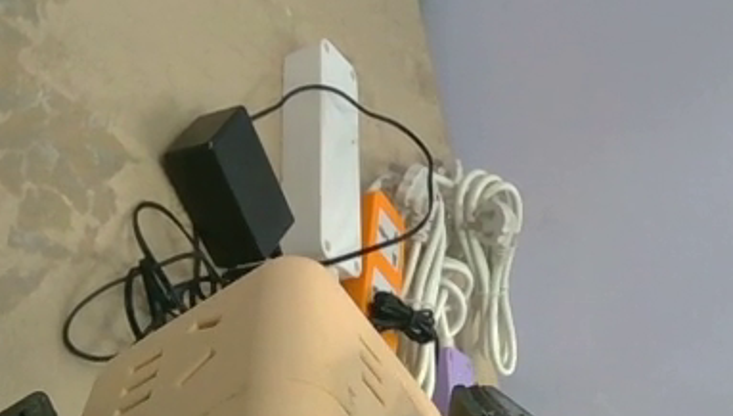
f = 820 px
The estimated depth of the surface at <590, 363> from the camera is 81.9 cm.
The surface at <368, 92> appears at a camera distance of 68.3 cm.
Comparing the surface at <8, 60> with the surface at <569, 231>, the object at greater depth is the surface at <569, 231>.
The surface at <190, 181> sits 41.2 cm from the camera.
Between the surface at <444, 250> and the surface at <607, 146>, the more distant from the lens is the surface at <607, 146>.
